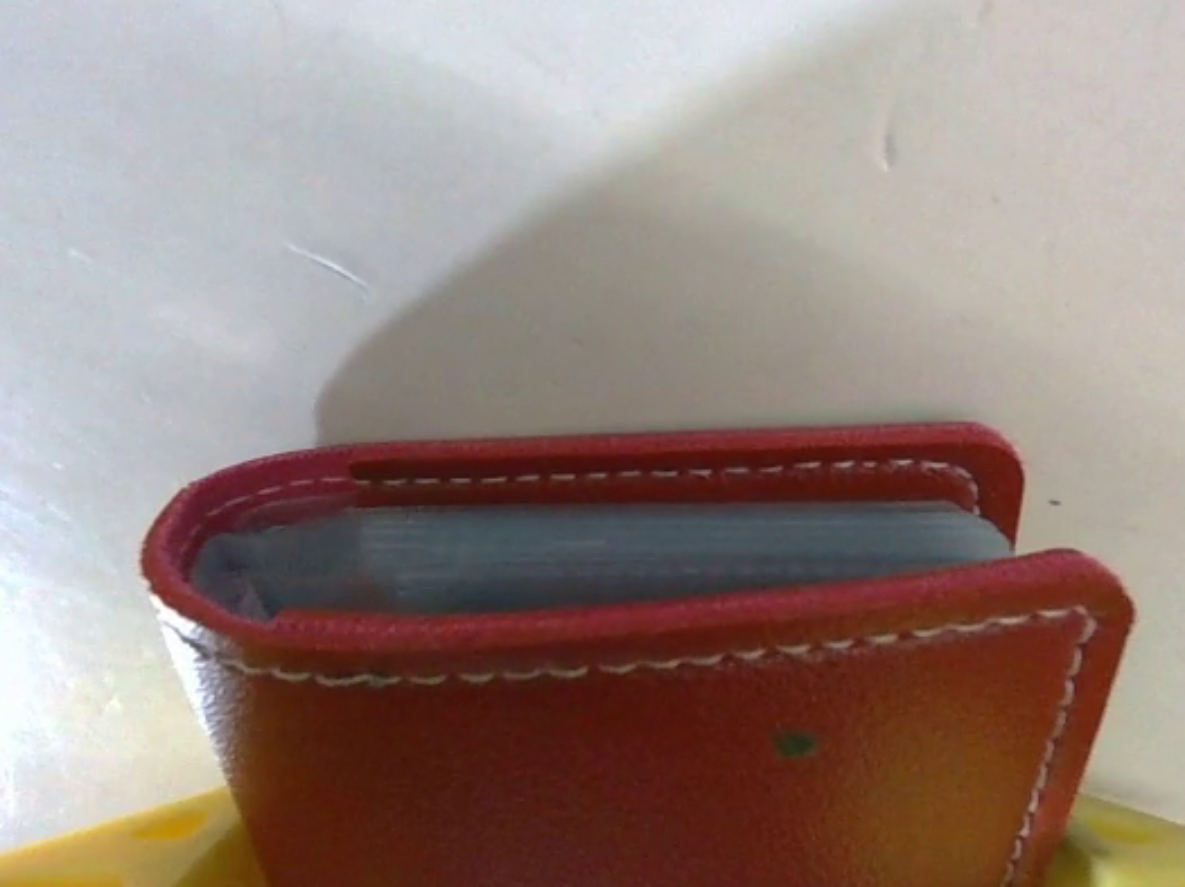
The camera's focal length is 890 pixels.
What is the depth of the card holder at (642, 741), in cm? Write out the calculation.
True size ≈ 6.6 cm
Edges: (219, 754), (1095, 734)
Size in the image = √((1095 − 219)² + (754 − 734)²) = 876 px
Depth = focal length × true size / size in the image = 890 × 6.6 / 876 = 6.7 cm
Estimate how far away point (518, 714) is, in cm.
6.1
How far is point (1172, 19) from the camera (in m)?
0.061
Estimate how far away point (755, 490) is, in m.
0.074
